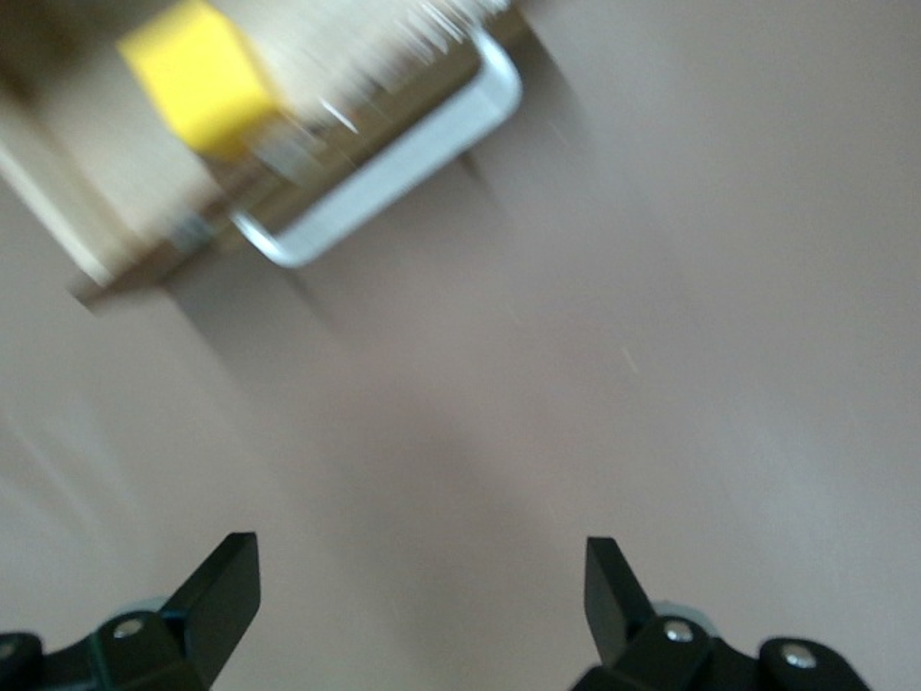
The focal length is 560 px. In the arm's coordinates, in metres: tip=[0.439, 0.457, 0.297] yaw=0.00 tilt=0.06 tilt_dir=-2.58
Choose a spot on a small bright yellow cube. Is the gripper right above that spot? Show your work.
Small bright yellow cube: pixel (193, 64)
Going straight down, the gripper lands at: (465, 365)
Gap right in the image ≈ -0.126 m
Gap up in the image ≈ 0.183 m
Image right, in the arm's axes = (cos(yaw), sin(yaw)) = (cos(0.00), sin(0.00)) = (1.000, 0.000)
Image up, in the arm's axes = (-sin(yaw), cos(yaw)) = (0.000, 1.000)
Move = gap right × image right + gap up × image up = -0.126 × (1.000, 0.000) + 0.183 × (0.000, 1.000) = (-0.126, 0.183) m
Target = tip + move = (0.439, 0.457) + (-0.126, 0.183) = (0.313, 0.640) m
Length of the move = √((-0.126)² + 0.183²) = 0.222 m
Lined up (within 0.02 m)? 0.222 ≥ 0.02, so no
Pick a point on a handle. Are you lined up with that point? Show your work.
Handle: pixel (484, 104)
Going straight down, the gripper lands at: (465, 365)
Gap right in the image ≈ 0.017 m
Gap up in the image ≈ 0.167 m
Image right, in the arm's axes = (cos(yaw), sin(yaw)) = (cos(0.00), sin(0.00)) = (1.000, 0.000)
Image up, in the arm's axes = (-sin(yaw), cos(yaw)) = (0.000, 1.000)
Move = gap right × image right + gap up × image up = 0.017 × (1.000, 0.000) + 0.167 × (0.000, 1.000) = (0.017, 0.167) m
Target = tip + move = (0.439, 0.457) + (0.017, 0.167) = (0.456, 0.624) m
Length of the move = √(0.017² + 0.167²) = 0.168 m
Lined up (within 0.02 m)? 0.168 ≥ 0.02, so no
